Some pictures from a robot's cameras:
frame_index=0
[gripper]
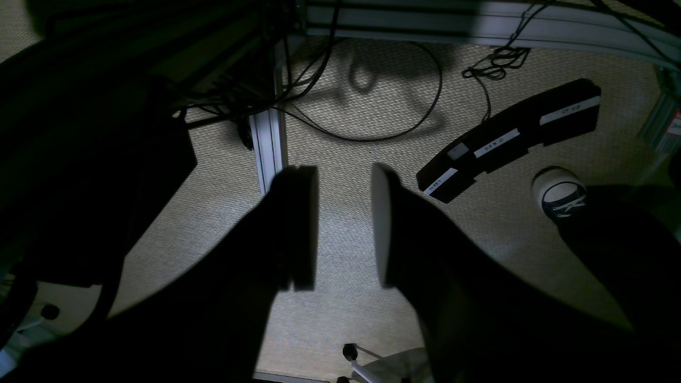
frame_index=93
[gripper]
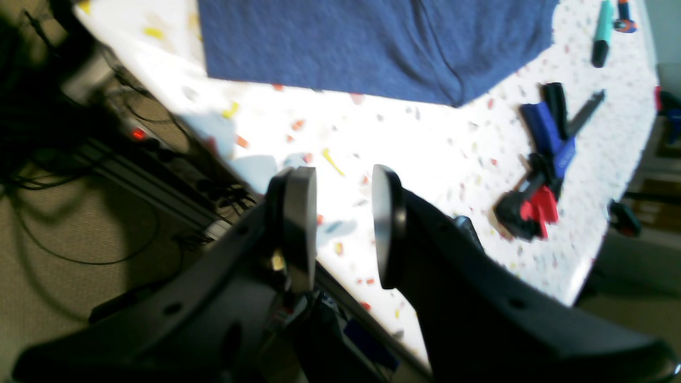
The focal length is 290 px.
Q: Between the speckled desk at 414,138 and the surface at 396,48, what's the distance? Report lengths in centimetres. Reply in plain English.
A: Measured in 3D, the distance from the speckled desk at 414,138 to the surface at 396,48 is 7.6 cm.
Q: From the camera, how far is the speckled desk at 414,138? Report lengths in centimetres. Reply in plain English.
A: By my estimate, the speckled desk at 414,138 is 26.3 cm from the camera.
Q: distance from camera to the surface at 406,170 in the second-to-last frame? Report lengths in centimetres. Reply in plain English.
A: Looking through the camera, the surface at 406,170 in the second-to-last frame is about 70.2 cm away.
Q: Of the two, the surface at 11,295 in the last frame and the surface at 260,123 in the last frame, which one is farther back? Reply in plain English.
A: Of the surface at 11,295 in the last frame and the surface at 260,123 in the last frame, the one farther from the camera is the surface at 11,295 in the last frame.
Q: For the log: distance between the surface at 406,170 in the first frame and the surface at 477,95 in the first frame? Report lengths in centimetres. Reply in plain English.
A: A straight line from the surface at 406,170 in the first frame to the surface at 477,95 in the first frame would be 21.8 cm long.
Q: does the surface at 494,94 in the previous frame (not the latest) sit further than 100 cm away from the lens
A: nope
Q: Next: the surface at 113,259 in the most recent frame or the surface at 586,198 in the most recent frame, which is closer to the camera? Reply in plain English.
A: Of the surface at 113,259 in the most recent frame and the surface at 586,198 in the most recent frame, the lower depth value goes to the surface at 586,198 in the most recent frame.
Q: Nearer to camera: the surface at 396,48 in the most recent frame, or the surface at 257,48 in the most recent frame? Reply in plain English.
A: Between the surface at 396,48 in the most recent frame and the surface at 257,48 in the most recent frame, the one more in the foreground is the surface at 257,48 in the most recent frame.
